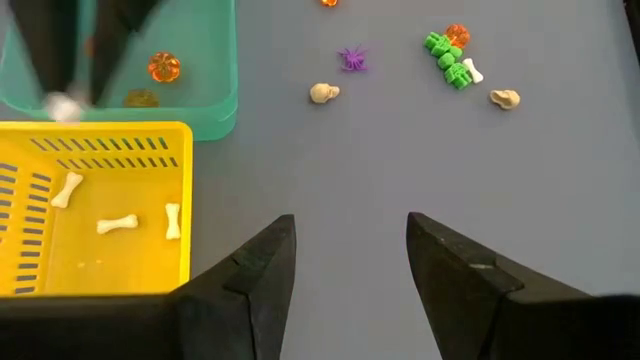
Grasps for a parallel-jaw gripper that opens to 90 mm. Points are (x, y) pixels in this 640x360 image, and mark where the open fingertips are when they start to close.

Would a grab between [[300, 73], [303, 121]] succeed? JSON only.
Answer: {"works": false, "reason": "slips"}

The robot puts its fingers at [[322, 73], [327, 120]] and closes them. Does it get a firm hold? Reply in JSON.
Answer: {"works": true}

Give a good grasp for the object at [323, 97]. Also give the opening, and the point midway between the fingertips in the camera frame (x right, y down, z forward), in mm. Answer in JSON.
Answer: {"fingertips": [[322, 78], [326, 115]], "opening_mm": 35, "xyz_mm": [4, -68, 271]}

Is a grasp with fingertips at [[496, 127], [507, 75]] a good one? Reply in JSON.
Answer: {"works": true}

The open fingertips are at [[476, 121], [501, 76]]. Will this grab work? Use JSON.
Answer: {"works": false, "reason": "slips"}

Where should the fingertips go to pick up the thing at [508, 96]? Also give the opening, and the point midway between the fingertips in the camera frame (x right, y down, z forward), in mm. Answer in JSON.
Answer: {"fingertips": [[495, 113], [507, 86]], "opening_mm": 34, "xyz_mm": [167, -72, 296]}

